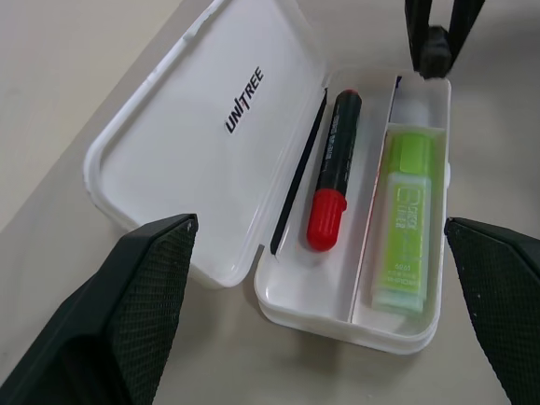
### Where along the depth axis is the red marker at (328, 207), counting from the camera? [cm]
19.7

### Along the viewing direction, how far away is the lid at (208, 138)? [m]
0.166

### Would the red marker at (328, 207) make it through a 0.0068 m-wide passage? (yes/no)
No

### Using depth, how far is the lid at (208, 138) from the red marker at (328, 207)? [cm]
7.2

